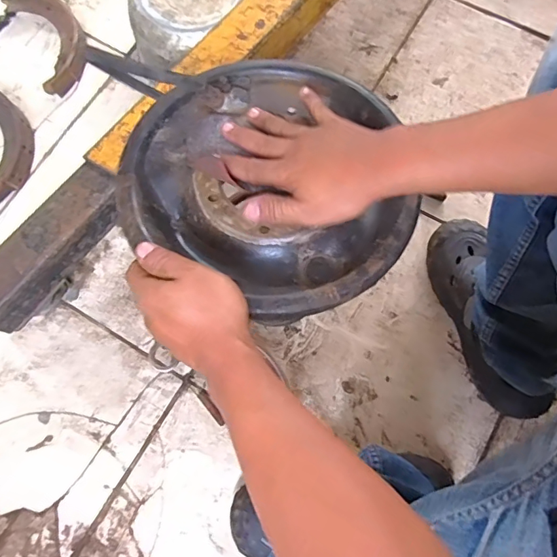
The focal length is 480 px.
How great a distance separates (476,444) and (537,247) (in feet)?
1.04

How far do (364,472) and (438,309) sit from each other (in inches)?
18.83

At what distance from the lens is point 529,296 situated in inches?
20.14

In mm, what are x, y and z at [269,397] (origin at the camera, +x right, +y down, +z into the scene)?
(-5, 75, 309)

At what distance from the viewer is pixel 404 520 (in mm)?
253

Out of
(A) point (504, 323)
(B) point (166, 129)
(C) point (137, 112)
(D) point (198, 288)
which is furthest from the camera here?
(C) point (137, 112)

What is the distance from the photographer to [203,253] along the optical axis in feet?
1.42

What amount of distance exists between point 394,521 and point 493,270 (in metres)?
0.36

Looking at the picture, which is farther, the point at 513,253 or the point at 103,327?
the point at 103,327

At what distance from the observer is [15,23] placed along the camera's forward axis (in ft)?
2.83

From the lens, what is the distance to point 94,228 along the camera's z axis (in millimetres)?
620

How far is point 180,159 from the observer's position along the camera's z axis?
44.9cm

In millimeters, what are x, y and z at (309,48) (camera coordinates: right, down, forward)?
(55, -401, 830)

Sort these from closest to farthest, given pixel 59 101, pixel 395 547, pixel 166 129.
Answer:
1. pixel 395 547
2. pixel 166 129
3. pixel 59 101

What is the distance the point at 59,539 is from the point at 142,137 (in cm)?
54.8

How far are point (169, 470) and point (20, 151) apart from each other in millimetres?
533

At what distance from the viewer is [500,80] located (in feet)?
2.65

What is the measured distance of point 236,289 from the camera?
37.2 centimetres

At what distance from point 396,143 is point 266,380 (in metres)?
0.20

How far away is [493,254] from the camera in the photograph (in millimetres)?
524

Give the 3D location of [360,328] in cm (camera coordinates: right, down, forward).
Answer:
(12.1, 7.3, 70.8)

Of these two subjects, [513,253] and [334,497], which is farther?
[513,253]

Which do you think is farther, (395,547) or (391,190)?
(391,190)
